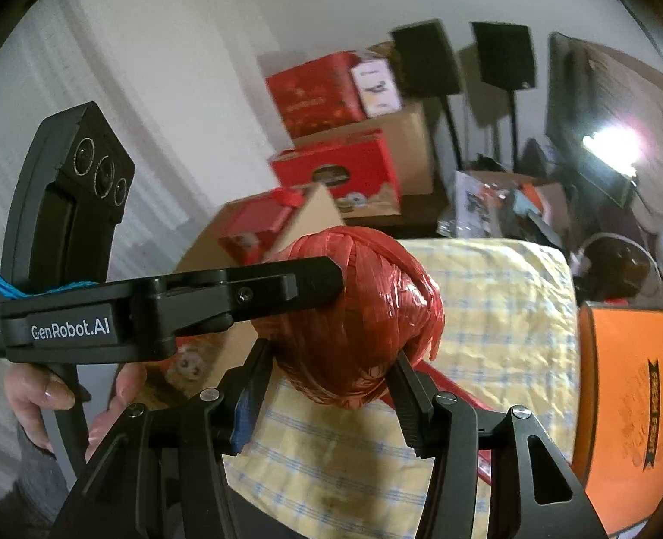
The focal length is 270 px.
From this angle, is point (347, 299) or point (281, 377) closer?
point (347, 299)

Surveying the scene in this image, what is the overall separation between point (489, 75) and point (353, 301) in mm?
903

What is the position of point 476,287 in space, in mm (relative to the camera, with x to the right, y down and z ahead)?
(189, 23, 310)

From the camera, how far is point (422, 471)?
0.636 feet

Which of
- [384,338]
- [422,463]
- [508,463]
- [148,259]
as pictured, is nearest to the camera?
[508,463]

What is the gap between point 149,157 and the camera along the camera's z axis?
39.8 centimetres

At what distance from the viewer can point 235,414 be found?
68 millimetres

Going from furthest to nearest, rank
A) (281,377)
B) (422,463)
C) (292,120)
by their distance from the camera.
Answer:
(292,120)
(281,377)
(422,463)

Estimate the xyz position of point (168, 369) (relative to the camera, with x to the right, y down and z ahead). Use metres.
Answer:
(-0.273, 0.166, 0.360)

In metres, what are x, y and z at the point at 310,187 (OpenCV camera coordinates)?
(-0.031, -0.126, 0.393)

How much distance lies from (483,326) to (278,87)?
2.409ft

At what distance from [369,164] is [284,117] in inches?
11.27

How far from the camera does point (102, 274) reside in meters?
0.108

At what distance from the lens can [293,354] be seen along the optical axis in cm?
10.9

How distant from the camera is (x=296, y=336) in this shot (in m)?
0.107

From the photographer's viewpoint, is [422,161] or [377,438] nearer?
[377,438]

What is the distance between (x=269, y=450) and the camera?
25.8 cm

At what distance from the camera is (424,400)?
7.5 centimetres

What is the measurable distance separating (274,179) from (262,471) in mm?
635

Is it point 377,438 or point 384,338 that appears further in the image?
point 377,438

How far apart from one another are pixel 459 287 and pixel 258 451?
33.1 centimetres

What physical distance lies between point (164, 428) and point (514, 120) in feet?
3.444

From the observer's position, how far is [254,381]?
8.7 centimetres
